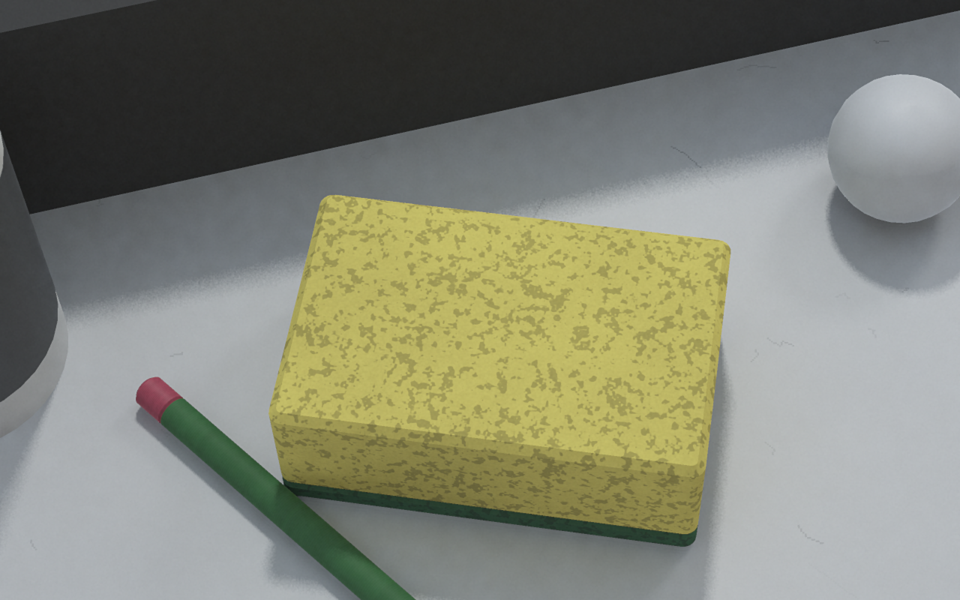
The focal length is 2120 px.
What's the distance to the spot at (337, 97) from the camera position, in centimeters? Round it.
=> 58 cm
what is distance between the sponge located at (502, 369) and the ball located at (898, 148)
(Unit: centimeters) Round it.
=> 12 cm
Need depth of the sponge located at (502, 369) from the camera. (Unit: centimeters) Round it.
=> 51 cm
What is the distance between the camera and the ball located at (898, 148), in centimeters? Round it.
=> 55 cm
